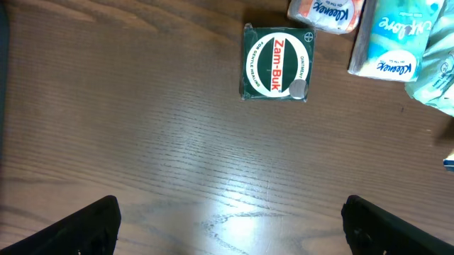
Suppose the green packet @ (278, 57) gets carried past the teal pack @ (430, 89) to its far side. Would it go right or left across the image? Answer: right
Is the x-value of the green packet @ (278, 57) larger than that of the teal pack in the image? Answer: no
